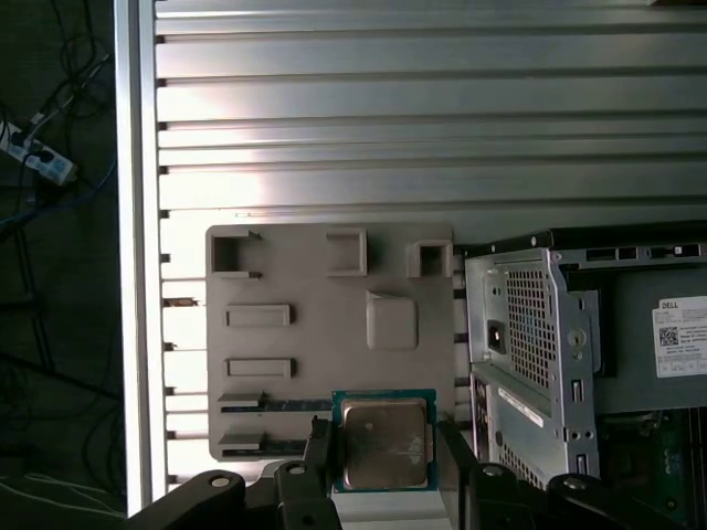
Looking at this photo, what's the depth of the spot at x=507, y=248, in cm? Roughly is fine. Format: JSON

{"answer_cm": 28}

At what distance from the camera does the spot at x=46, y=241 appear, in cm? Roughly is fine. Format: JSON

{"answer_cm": 120}

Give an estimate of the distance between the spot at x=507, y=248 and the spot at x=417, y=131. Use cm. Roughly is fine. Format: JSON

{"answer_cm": 16}

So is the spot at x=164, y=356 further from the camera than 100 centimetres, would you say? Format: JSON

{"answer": false}

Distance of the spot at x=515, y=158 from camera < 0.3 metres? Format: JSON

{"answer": false}

